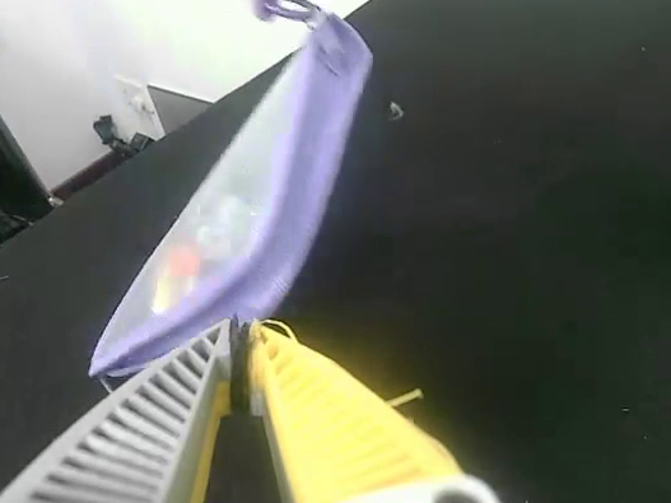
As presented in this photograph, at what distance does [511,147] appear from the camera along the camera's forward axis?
0.415m

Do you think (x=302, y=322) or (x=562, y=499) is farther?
(x=302, y=322)

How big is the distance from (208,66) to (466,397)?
1.094 metres

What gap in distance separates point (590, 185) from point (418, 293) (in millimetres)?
131

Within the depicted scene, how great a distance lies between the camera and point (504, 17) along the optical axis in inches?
21.85

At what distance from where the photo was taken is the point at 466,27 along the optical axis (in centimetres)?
55.6

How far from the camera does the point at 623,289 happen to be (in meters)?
0.312

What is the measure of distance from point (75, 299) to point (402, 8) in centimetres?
45.0

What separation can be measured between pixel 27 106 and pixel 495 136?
4.520ft

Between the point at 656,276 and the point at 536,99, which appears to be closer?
the point at 656,276

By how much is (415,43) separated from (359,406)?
0.510m

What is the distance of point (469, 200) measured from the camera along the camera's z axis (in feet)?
1.263

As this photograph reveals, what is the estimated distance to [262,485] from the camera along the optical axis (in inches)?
10.85

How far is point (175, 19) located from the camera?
3.866 ft

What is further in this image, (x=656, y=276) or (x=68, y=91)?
(x=68, y=91)

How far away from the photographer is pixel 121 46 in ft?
4.543

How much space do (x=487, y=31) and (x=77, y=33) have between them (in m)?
1.236

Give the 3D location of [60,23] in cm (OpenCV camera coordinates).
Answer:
(-68.3, -56.6, 138.0)

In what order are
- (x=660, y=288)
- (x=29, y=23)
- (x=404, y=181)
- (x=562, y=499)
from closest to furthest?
(x=562, y=499)
(x=660, y=288)
(x=404, y=181)
(x=29, y=23)

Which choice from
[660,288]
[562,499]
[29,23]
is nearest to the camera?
[562,499]

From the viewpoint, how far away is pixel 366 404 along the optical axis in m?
0.102

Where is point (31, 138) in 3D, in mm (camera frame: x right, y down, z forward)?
(-801, -298, 1470)

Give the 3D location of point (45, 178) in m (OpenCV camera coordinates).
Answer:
(-0.804, -0.200, 1.552)
